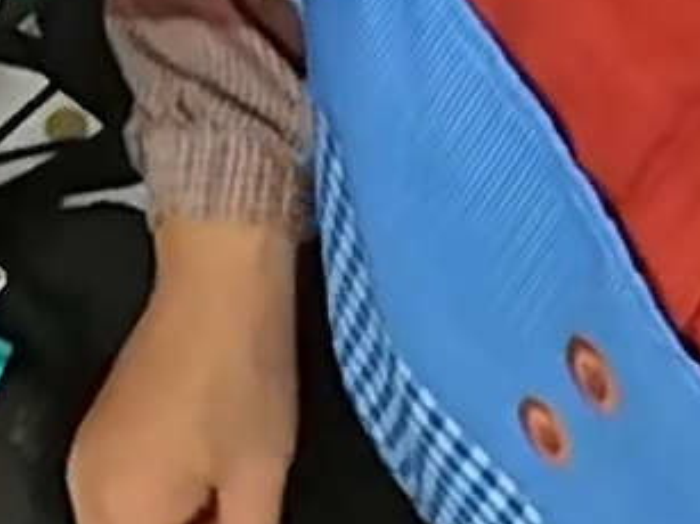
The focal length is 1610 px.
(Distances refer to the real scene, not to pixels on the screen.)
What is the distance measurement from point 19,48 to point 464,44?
0.475 m

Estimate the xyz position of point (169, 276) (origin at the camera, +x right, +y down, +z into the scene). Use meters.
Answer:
(-0.057, 0.005, 0.506)

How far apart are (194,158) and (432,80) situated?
17.0 centimetres

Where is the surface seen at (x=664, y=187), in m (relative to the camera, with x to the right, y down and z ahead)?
(0.058, -0.014, 0.301)

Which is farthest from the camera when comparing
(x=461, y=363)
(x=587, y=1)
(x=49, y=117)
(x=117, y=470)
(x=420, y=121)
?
(x=49, y=117)

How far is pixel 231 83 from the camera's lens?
1.594 feet

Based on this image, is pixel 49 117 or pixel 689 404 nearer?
pixel 689 404

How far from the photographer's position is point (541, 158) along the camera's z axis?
12.51 inches

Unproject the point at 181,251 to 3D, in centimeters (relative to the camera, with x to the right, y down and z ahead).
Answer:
(-5.3, -0.3, 50.1)

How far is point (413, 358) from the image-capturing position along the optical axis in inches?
15.41

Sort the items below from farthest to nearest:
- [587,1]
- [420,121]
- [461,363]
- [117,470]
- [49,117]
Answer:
[49,117], [117,470], [461,363], [420,121], [587,1]

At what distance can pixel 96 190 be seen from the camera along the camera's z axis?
2.221 ft

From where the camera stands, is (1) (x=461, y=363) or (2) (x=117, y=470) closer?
(1) (x=461, y=363)

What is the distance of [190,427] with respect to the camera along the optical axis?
0.484 metres

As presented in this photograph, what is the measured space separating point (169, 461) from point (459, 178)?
0.176 meters

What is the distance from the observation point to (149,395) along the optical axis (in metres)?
0.489

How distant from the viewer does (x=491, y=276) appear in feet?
1.166

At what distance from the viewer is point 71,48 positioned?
2.469ft

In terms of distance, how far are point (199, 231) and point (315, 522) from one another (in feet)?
0.396

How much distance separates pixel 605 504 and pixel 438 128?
93mm

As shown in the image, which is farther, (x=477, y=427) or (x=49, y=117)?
(x=49, y=117)

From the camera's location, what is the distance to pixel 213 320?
0.490 m

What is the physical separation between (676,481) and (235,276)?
7.55 inches
